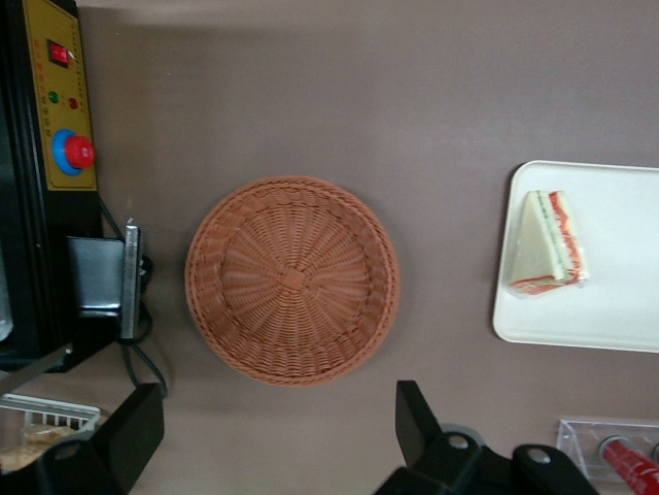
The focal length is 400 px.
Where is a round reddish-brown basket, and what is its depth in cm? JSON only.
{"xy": [293, 281], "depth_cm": 58.7}
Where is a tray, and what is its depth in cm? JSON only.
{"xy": [610, 314], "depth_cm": 58.9}
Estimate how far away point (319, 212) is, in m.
0.565
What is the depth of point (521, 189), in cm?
56.6
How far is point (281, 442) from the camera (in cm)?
64.2
